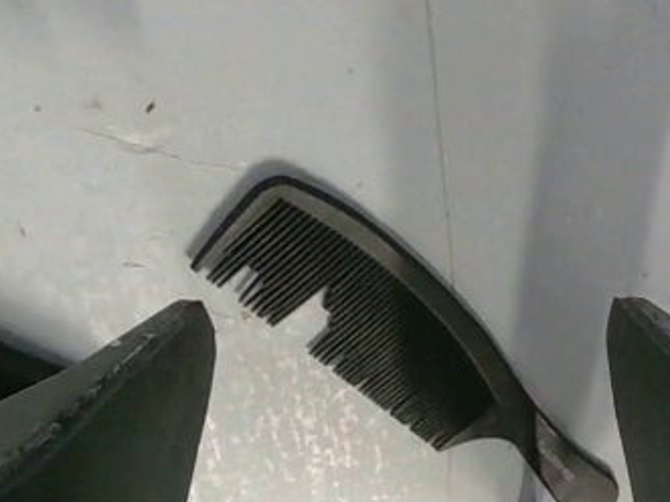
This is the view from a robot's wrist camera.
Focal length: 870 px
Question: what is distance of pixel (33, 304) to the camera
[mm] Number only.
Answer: 189

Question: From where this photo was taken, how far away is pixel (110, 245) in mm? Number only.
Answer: 188

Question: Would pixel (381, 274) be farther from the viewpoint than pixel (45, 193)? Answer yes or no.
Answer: yes

